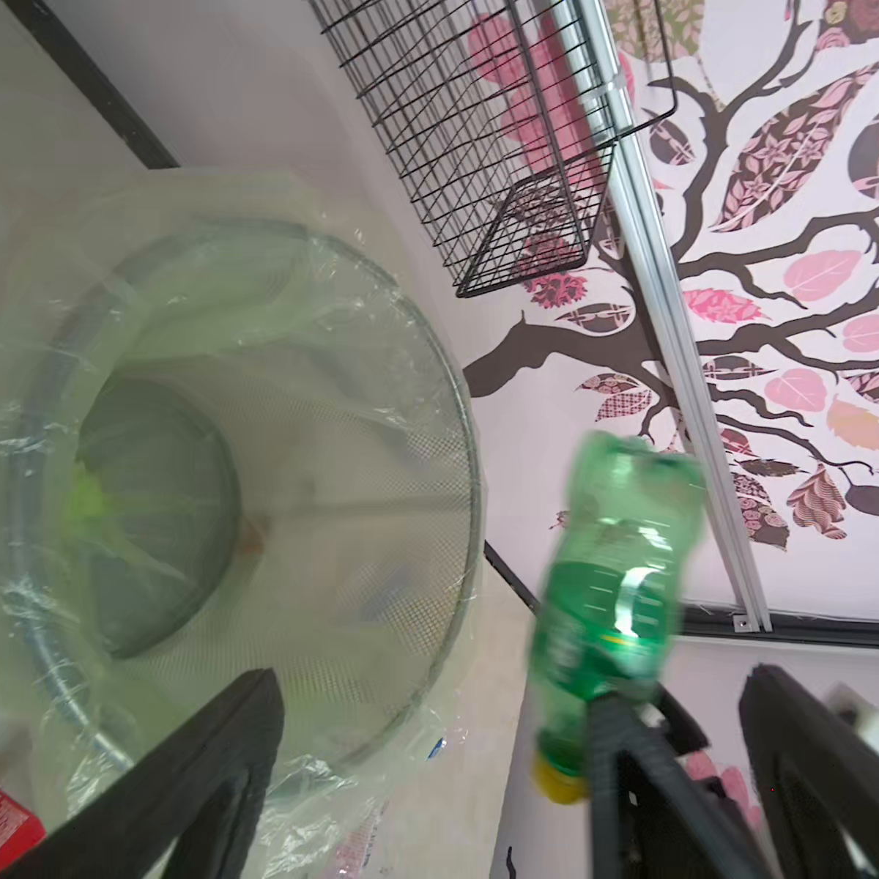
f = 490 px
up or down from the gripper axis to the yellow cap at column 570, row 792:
down
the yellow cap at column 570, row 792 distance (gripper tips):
14.7 cm
